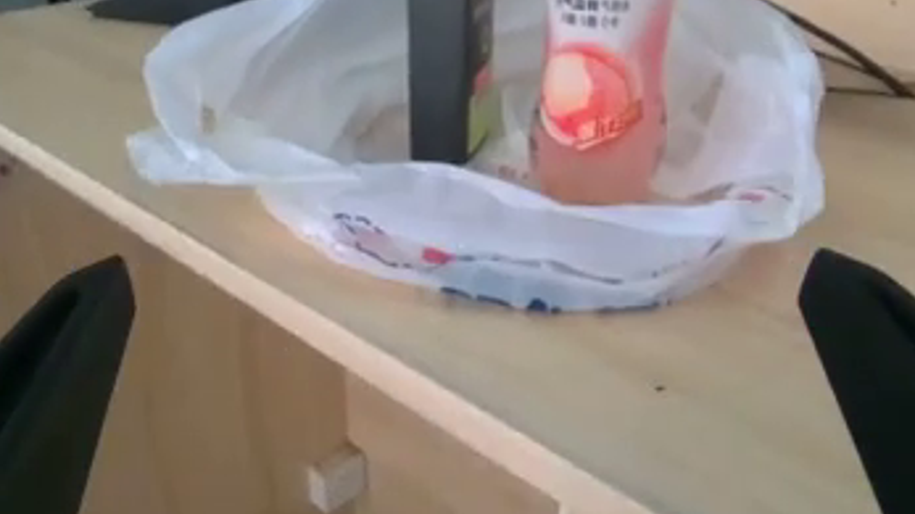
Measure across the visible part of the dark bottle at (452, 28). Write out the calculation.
True span ≈ 4.7 cm
Endpoints: (410, 28), (491, 28)
Apparent span = 491 - 410 = 81 px
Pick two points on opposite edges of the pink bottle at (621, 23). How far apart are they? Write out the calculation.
True span ≈ 5.7 cm
Endpoints: (547, 20), (671, 25)
Apparent span = √((671 - 547)² + (25 - 20)²) = 124 px
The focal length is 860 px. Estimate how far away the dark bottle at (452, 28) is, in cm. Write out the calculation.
Distance = focal length × true span / apparent span = 860 × 4.7 / 81 = 49.9 cm
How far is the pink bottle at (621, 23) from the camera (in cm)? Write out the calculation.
Distance = focal length × true span / apparent span = 860 × 5.7 / 124 = 39.5 cm
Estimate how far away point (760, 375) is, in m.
0.353
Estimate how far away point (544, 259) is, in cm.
36.9
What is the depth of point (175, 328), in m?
1.127
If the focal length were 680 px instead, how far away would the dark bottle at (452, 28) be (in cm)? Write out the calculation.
Distance = focal length × true span / apparent span = 680 × 4.7 / 81 = 39.5 cm
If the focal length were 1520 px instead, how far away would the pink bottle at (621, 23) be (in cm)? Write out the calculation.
Distance = focal length × true span / apparent span = 1520 × 5.7 / 124 = 69.9 cm
